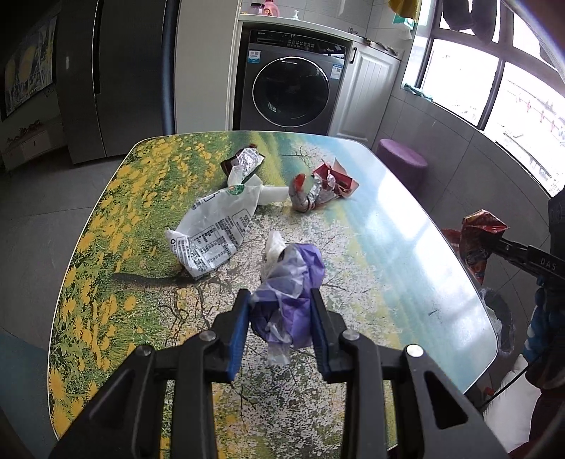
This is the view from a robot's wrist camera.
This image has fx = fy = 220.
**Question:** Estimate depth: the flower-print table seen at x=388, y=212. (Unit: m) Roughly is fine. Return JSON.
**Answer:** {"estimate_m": 0.33}

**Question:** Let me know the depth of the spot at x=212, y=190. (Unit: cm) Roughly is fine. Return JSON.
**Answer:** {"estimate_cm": 30}

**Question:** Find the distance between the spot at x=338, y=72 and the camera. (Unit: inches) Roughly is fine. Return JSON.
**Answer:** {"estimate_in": 40}

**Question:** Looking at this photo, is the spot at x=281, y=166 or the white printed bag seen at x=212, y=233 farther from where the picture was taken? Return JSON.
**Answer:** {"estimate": "spot at x=281, y=166"}

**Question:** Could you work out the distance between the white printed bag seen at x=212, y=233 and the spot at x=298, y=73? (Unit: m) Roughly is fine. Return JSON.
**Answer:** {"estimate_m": 1.26}

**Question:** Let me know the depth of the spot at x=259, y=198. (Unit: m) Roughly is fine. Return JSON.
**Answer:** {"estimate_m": 0.27}

